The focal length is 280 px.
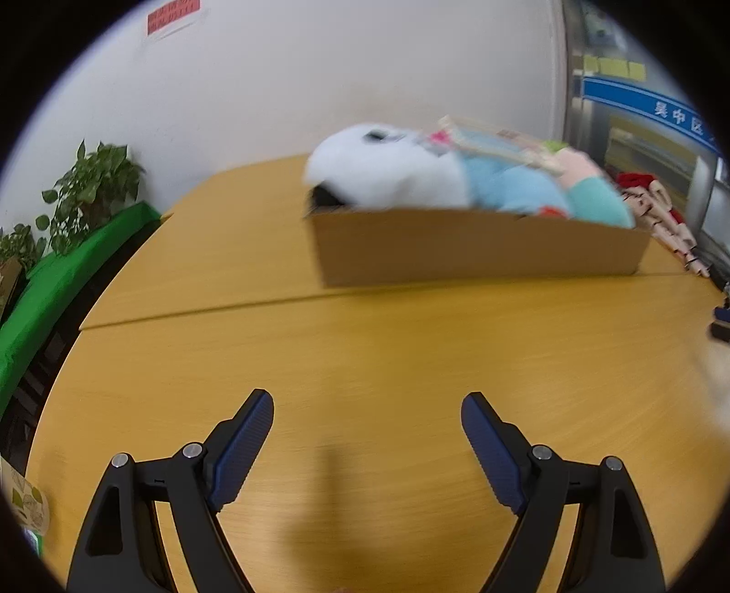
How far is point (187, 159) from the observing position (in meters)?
0.764

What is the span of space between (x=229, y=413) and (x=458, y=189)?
0.879ft

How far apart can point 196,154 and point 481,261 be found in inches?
40.68

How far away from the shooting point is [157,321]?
0.839 ft

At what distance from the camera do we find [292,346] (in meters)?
0.225

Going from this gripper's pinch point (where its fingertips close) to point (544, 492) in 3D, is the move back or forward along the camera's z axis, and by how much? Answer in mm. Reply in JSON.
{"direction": "back", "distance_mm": 79}

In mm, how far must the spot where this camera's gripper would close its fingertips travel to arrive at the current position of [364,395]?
63

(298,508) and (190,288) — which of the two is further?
(190,288)

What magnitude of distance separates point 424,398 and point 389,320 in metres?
0.078

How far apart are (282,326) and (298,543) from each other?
0.176 metres

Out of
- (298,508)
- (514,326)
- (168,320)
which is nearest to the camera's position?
(298,508)

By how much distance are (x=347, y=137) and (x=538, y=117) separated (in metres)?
0.974

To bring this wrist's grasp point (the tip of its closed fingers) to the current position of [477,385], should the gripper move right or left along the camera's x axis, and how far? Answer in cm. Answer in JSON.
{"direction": "right", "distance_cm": 8.0}

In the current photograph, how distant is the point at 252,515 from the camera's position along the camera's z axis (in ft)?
0.422

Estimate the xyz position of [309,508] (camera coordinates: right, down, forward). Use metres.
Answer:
(-0.034, 0.114, 0.135)

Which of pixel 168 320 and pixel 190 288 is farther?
pixel 190 288

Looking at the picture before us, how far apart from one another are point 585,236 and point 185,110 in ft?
3.781

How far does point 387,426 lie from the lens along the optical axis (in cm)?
17.2

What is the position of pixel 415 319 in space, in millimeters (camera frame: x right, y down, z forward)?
(42, 4, 238)

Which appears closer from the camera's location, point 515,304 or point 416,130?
point 515,304

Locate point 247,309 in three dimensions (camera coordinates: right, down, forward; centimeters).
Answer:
(-11.8, -0.6, 26.0)

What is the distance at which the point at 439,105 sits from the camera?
703 millimetres

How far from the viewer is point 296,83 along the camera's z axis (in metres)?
0.638

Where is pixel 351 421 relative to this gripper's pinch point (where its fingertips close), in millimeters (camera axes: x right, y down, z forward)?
(-10, 35, 45)

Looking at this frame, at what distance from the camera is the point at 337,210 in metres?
0.214

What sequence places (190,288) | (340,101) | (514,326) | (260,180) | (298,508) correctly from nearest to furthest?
(298,508), (514,326), (190,288), (260,180), (340,101)

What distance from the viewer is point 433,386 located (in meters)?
0.190
